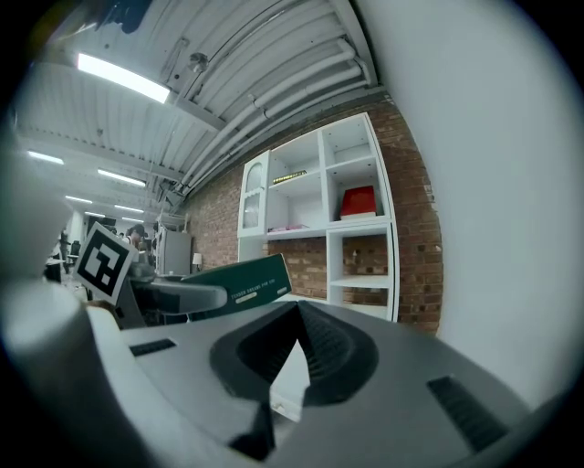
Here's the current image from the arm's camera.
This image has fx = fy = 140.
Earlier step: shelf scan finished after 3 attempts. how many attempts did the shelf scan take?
3 attempts
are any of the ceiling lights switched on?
Yes, several are on.
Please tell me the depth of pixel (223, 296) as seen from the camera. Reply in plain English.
It's 13.4 centimeters away.
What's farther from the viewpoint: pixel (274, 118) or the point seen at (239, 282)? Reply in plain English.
Pixel (274, 118) is deeper.
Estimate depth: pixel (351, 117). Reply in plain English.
63.4 centimeters from the camera.
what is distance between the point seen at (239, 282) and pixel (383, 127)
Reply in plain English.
Just about 132.1 centimeters.
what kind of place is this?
Indoor open workspace or lab
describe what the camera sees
A fisheye wrist view of a gripper in a large room, with a dark green box, a white shelving unit against a brick wall and a fiducial marker on the left.
